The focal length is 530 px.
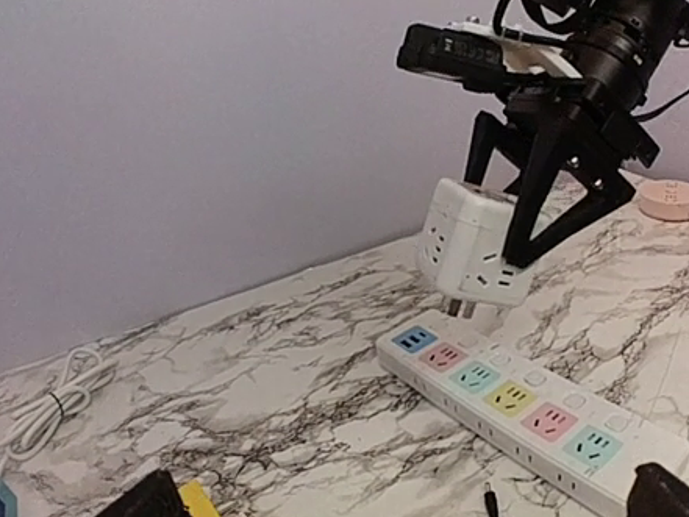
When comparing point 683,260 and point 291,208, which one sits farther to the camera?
point 291,208

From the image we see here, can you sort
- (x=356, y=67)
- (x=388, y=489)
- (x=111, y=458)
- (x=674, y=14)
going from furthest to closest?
1. (x=356, y=67)
2. (x=111, y=458)
3. (x=388, y=489)
4. (x=674, y=14)

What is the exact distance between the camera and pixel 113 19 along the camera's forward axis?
0.556 metres

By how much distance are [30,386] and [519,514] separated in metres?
0.592

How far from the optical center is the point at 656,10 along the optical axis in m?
0.252

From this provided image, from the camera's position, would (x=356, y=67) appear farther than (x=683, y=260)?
Yes

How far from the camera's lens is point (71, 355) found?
64.9 cm

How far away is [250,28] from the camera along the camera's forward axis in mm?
620

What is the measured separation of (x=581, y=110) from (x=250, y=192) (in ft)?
1.668

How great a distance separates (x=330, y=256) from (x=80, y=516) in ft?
1.599

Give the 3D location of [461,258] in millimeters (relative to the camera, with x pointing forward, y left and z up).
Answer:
(280, -63, 0)

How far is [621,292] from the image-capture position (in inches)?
21.31

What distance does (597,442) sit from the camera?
336mm

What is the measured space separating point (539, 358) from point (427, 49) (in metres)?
0.342

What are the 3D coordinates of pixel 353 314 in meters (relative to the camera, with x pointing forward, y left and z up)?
(0.624, -0.011, -0.066)

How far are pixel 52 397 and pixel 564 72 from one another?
0.562 m

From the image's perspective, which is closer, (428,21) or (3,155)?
(3,155)

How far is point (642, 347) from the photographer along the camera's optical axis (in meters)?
0.453

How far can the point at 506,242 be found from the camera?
0.276 metres

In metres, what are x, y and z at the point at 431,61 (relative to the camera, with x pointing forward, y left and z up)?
(0.249, -0.043, 0.098)

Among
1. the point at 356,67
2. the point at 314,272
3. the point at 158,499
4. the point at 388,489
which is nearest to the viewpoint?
the point at 158,499

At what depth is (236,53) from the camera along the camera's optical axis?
0.625 meters

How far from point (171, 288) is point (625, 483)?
58.8cm
